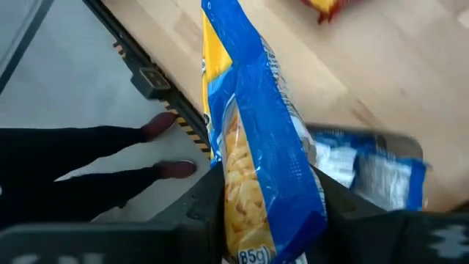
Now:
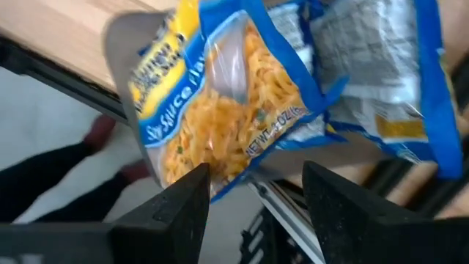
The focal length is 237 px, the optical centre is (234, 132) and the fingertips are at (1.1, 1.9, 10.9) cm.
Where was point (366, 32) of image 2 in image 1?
[385, 181]
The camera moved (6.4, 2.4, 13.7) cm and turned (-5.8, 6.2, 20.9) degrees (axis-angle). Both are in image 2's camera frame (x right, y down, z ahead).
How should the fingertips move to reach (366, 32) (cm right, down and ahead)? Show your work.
Same point in image 1: (385, 181)
Lens distortion: small
Without the rotation = (385, 181) rotated by (5.8, -6.2, -20.9) degrees = (354, 106)
Disparity in y = 106 − 32 = 74 px
Pixels from centre = 106 − 132 = -26 px
Depth = (focal length × move down − pixels from centre × move ahead) / disparity = (237 × 2.4 − (-26) × 13.7) / 74 = (568.8 − (-356.2)) / 74 = 925 / 74 = 12.5 cm
Right of the camera = (x − centre x) × depth / focal length = (366 − 234) × 12.5 / 237 = 7.0 cm
Down from the camera = (y − centre y) × depth / focal length = (32 − 132) × 12.5 / 237 = -5.3 cm
From the fingertips = (right, down, depth) − fingertips = (7.0, -5.3, 12.5) − (1.1, 1.9, 10.9) = (5.9, -7.2, 1.6) cm
Would the fingertips close on that exact spot? no
